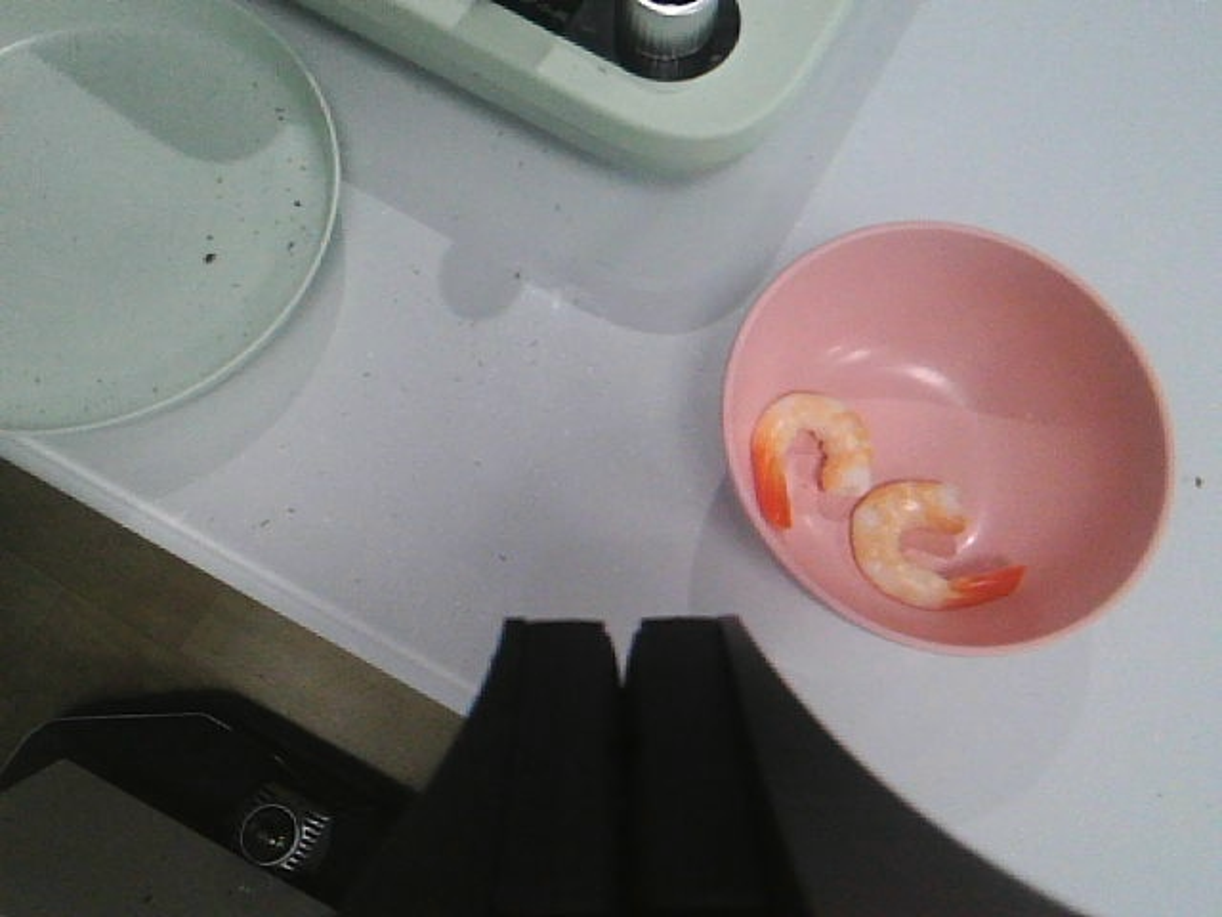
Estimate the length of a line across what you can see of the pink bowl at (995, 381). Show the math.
Real span ≈ 13.1 cm
Opposite edges: (736, 344), (1157, 531)
Span in pixels = √((1157 − 736)² + (531 − 344)²) = 461 px
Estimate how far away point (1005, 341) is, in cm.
31.3
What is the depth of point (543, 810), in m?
0.076
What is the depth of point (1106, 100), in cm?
38.6
